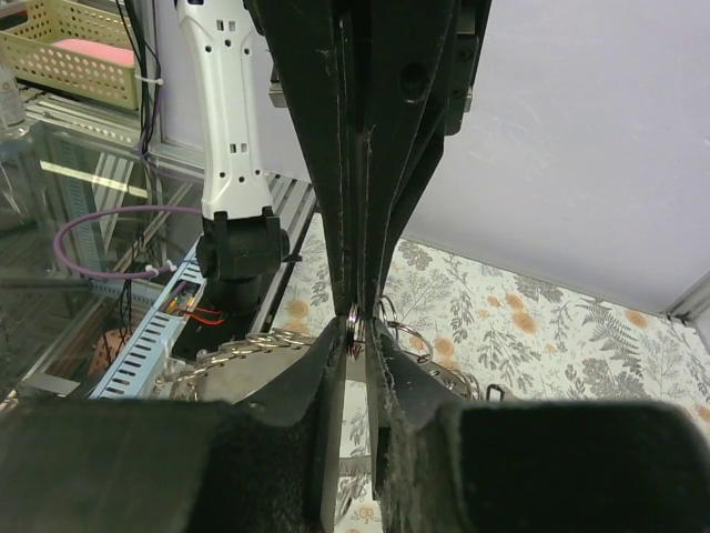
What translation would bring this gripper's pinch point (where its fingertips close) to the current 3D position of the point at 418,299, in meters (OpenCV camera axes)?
(0.088, 0.022, 0.489)

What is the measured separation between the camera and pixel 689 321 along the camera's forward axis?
0.807m

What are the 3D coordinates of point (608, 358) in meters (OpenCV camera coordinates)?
(0.379, 0.131, 0.653)

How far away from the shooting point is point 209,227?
43.3 centimetres

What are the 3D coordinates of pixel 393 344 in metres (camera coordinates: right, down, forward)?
(0.009, 0.020, 0.116)

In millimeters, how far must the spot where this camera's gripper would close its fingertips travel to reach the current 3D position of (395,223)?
40

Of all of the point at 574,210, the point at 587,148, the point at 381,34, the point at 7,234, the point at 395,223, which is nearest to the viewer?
the point at 381,34

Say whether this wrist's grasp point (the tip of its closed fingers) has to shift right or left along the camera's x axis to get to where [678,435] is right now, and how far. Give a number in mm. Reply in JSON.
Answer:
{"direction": "right", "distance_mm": 25}

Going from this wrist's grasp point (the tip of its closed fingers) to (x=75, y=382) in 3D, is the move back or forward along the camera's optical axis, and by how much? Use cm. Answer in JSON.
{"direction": "forward", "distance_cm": 28.1}

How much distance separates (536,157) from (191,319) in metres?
0.555

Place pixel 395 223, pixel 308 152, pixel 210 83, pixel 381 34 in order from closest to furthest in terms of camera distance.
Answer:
pixel 381 34
pixel 308 152
pixel 395 223
pixel 210 83

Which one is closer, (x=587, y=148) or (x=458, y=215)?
(x=587, y=148)

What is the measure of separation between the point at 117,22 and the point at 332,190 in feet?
3.506

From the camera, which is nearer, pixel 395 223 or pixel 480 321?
pixel 395 223

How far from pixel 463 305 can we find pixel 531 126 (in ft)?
0.944

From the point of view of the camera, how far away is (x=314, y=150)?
0.125 metres

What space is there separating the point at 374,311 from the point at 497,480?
0.391 feet

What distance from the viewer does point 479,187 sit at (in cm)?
72.3

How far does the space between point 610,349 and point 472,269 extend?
9.62 inches

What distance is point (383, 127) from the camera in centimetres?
11.9

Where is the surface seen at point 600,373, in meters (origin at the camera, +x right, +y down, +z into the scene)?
(0.351, 0.148, 0.626)

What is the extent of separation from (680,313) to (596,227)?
27.1cm

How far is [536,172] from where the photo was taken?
2.268 feet

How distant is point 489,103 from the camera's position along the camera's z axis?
2.081ft

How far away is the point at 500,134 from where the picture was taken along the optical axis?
0.661 metres

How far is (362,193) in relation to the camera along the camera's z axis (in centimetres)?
13.1

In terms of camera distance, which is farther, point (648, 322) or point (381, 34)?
point (648, 322)
